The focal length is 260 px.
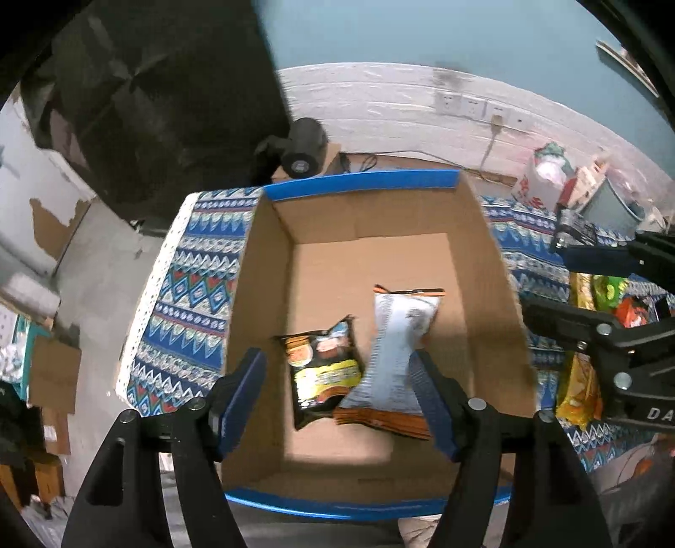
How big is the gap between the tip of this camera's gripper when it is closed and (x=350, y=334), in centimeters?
15.2

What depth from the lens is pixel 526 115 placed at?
0.530 m

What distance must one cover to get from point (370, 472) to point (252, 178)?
2.550ft

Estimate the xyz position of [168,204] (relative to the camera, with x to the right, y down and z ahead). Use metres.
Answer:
(-0.461, -0.221, 0.583)

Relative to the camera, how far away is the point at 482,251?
0.711 feet

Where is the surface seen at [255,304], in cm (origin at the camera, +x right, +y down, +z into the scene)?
(-7.7, 1.9, 24.1)

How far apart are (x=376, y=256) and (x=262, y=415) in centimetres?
23.6

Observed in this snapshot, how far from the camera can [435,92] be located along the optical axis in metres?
0.600

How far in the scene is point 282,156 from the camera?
0.733 metres

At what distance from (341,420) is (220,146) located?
2.107 ft

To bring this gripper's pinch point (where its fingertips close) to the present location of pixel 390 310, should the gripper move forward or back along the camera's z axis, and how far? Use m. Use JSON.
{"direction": "forward", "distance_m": 0.109}

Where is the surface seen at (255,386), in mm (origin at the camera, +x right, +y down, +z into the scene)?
(-32, 40, 92)

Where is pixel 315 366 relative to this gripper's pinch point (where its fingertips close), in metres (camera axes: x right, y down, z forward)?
(-0.019, 0.046, 0.114)

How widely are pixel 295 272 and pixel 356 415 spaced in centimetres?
20.2

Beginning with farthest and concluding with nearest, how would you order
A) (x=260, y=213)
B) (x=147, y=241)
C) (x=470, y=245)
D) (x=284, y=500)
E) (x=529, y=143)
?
(x=147, y=241) → (x=529, y=143) → (x=260, y=213) → (x=470, y=245) → (x=284, y=500)

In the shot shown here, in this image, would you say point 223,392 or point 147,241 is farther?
point 147,241

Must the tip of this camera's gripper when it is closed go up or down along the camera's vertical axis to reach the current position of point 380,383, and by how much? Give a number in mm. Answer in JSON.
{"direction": "down", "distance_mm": 45}

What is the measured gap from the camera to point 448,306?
287mm

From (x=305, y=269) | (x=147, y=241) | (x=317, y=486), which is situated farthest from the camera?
(x=147, y=241)

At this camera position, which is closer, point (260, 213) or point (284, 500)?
point (284, 500)

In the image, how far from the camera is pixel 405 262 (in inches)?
12.76

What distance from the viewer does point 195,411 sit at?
66mm

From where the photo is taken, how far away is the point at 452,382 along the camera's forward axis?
8.4cm

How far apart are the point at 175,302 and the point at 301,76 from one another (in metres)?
0.781

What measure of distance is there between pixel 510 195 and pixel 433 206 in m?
0.781

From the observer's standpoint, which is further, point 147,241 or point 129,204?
point 147,241

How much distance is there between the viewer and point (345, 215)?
1.023ft
